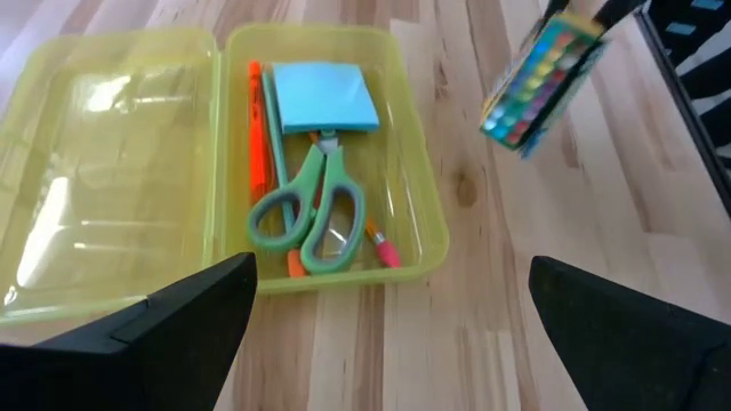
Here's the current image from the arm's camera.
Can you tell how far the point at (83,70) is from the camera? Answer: 29.4cm
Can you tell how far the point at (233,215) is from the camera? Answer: 25.8cm
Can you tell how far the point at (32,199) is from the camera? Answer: 24.0cm
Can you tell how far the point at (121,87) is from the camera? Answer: 29.3cm
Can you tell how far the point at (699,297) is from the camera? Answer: 28.9cm
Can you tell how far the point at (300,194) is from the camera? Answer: 25.1cm
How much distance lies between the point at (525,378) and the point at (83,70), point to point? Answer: 40.2cm
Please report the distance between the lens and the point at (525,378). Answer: 23.9cm
